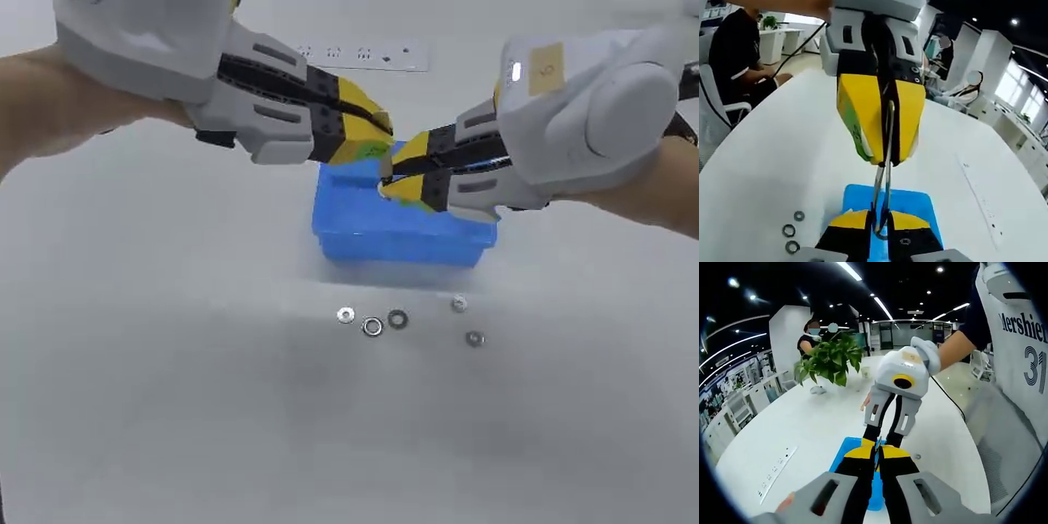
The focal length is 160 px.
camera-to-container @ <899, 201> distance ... 0.215 m
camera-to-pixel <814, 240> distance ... 0.162 m
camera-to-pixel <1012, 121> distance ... 2.068 m
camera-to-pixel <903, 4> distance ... 0.108 m
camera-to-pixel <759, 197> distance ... 0.179 m
